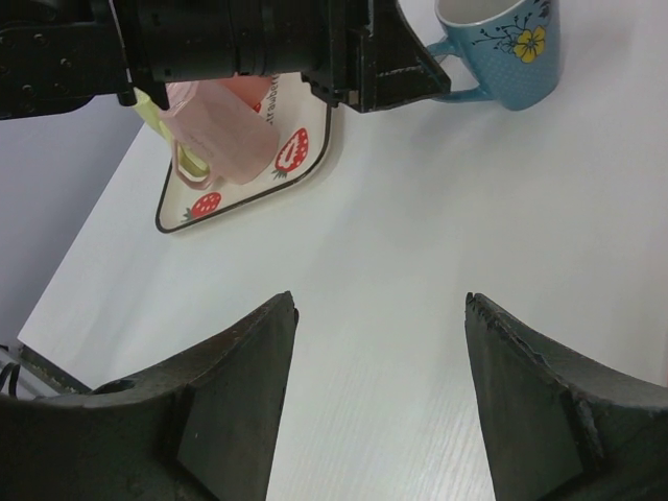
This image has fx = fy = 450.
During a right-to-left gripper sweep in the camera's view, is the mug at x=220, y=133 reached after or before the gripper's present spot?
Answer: after
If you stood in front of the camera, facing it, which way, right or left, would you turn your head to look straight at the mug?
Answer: right
